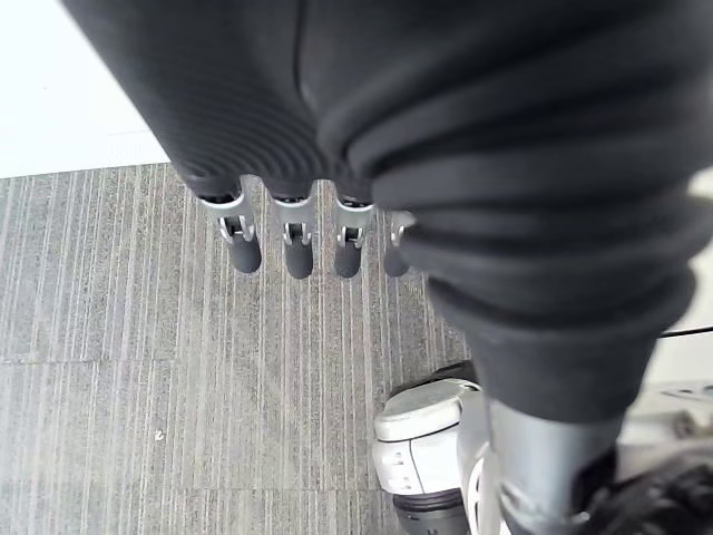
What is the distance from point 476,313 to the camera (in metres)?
0.076

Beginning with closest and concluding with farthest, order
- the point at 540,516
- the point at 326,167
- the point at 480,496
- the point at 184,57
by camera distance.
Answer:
the point at 184,57 < the point at 326,167 < the point at 540,516 < the point at 480,496

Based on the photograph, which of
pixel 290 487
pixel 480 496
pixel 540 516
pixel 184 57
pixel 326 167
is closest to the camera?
pixel 184 57

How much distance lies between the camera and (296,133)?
3.14 inches

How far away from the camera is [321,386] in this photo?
0.597 meters

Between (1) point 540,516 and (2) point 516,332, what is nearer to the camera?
(2) point 516,332

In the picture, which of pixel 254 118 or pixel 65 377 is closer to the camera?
pixel 254 118

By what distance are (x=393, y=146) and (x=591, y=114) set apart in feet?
0.107

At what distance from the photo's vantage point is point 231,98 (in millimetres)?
72

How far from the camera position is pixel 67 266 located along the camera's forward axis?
2.173 ft

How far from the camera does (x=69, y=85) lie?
49.9 cm

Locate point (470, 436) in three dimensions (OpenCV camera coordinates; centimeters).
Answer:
(10.1, 15.6, 33.2)

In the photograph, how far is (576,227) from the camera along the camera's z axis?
61 millimetres

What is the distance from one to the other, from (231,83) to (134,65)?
18 millimetres

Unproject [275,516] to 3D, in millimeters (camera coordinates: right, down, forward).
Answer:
(-154, 403, 569)

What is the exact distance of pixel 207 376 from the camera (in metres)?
0.613

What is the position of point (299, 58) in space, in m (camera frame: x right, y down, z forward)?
(-0.012, -0.038, 0.060)

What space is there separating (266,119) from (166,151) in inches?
1.54

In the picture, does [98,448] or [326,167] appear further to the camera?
[98,448]

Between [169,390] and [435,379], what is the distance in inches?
18.68

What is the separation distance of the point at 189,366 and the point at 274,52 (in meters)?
0.668

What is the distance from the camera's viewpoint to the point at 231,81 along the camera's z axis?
0.068 m

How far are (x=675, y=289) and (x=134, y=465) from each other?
779 millimetres
